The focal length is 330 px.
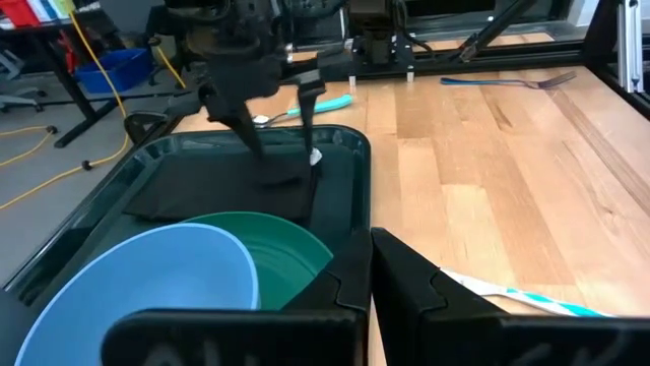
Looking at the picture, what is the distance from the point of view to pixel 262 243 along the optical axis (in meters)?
0.336

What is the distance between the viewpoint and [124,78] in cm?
284.9

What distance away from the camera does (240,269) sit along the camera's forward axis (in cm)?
25.0

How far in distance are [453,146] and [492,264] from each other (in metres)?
0.186

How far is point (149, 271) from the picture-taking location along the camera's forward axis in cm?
27.5

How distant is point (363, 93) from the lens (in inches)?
22.78

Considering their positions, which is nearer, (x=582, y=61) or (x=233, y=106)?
(x=233, y=106)

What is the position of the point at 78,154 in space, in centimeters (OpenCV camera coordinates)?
(-170.6, -22.0, 222.9)

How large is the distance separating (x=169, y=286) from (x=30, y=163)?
269.7 cm

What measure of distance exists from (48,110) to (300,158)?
136.84 inches

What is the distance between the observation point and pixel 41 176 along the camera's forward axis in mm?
2065

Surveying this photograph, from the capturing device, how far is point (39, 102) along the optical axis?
2951mm

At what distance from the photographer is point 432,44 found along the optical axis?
658mm

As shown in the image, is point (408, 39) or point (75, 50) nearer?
point (408, 39)

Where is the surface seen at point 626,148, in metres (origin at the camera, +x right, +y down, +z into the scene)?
(0.360, -0.045, 0.394)

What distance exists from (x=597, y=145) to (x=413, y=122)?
0.750 ft

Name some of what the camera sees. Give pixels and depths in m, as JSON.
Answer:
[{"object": "black mat", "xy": [229, 193], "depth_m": 0.409}]

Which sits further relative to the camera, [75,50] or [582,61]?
[75,50]
